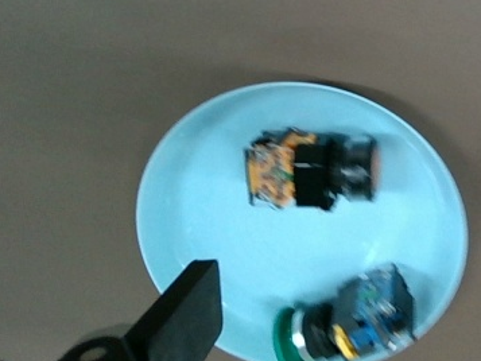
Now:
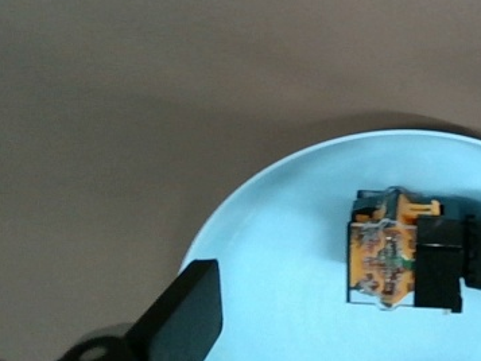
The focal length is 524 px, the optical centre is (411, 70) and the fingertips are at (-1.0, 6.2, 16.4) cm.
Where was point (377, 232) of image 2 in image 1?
[266, 154]
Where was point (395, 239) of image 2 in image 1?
[279, 159]
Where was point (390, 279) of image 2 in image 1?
[278, 188]
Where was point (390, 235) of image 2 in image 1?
[276, 156]
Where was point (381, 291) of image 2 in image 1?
[274, 197]
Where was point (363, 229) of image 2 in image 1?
[256, 152]
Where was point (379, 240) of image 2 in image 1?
[268, 160]
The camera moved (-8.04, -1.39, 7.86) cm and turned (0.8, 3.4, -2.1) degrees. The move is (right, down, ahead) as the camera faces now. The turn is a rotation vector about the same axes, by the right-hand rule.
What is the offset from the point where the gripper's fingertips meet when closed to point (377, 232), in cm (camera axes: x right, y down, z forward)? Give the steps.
Match in image 1: (266, 154)
Lens distortion: small
Corrected for the turn = (266, 154) rotated by (-0.8, -3.4, 2.1) degrees = (228, 157)
Shift in x = 228 − 377 = -149 px
Pixels from centre = 228 − 411 = -183 px
Depth = (focal length × move right − pixels from centre × move ahead) ÷ shift = (524 × (-8.04) − (-183) × 7.86) ÷ (-149) = (-4212.96 − (-1438.38)) ÷ (-149) = -2774.58 ÷ (-149) = 18.6 cm
Right of the camera = (x − centre x) × depth ÷ focal length = (377 − 411) × 18.6 ÷ 524 = -1.2 cm
Down from the camera = (y − centre y) × depth ÷ focal length = (232 − 70) × 18.6 ÷ 524 = 5.8 cm
From the fingertips = (right, down, depth) − fingertips = (-1.2, 5.8, 18.6) − (-1.0, 6.2, 16.4) = (-0.2, -0.4, 2.2) cm
Between the fingers? no
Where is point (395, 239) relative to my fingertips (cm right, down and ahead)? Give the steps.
Match in image 1: (279, 159)
Lens distortion: small
Corrected for the turn = (279, 159) rotated by (-0.8, -3.4, 2.1) degrees = (242, 163)
Shift in x = 242 − 395 = -153 px
Pixels from centre = 242 − 411 = -169 px
Depth = (focal length × move right − pixels from centre × move ahead) ÷ shift = (524 × (-8.04) − (-169) × 7.86) ÷ (-153) = (-4212.96 − (-1328.34)) ÷ (-153) = -2884.62 ÷ (-153) = 18.9 cm
Right of the camera = (x − centre x) × depth ÷ focal length = (395 − 411) × 18.9 ÷ 524 = -0.6 cm
Down from the camera = (y − centre y) × depth ÷ focal length = (239 − 70) × 18.9 ÷ 524 = 6.1 cm
From the fingertips = (right, down, depth) − fingertips = (-0.6, 6.1, 18.9) − (-1.0, 6.2, 16.4) = (0.4, -0.1, 2.5) cm
Between the fingers? no
